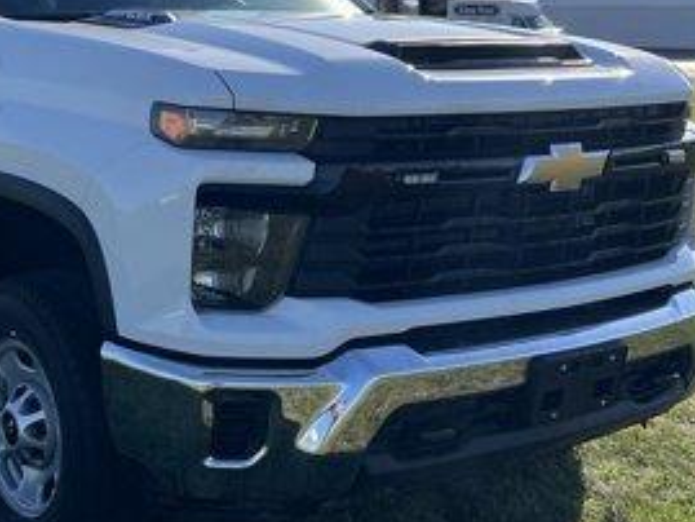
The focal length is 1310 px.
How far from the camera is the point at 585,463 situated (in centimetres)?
474

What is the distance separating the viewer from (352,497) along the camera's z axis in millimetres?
3216

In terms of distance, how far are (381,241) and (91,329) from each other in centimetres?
83

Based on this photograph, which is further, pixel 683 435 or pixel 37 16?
pixel 683 435

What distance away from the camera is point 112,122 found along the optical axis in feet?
10.6

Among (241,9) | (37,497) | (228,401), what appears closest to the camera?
(228,401)

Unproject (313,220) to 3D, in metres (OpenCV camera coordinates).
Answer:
(-0.08, -0.09, 3.08)

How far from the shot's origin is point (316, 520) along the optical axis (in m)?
4.16

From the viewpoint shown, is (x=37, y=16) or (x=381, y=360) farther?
(x=37, y=16)

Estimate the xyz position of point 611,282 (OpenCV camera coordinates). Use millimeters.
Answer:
(711, 56, 3716)

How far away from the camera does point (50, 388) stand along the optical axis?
3426 millimetres

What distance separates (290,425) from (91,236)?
688 millimetres

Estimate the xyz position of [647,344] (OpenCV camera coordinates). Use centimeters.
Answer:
(81, 22, 372)

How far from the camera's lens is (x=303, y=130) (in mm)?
3070

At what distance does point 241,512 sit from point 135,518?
42cm

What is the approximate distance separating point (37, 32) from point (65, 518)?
1.34m

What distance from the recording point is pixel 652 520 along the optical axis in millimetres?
4273

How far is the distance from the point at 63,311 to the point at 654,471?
89.9 inches

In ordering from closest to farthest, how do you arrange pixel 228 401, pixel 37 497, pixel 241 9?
pixel 228 401, pixel 37 497, pixel 241 9

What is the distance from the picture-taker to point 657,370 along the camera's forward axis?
3871mm

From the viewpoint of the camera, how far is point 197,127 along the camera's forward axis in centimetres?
305

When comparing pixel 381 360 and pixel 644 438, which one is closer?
pixel 381 360

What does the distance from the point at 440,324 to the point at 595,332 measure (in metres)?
0.53
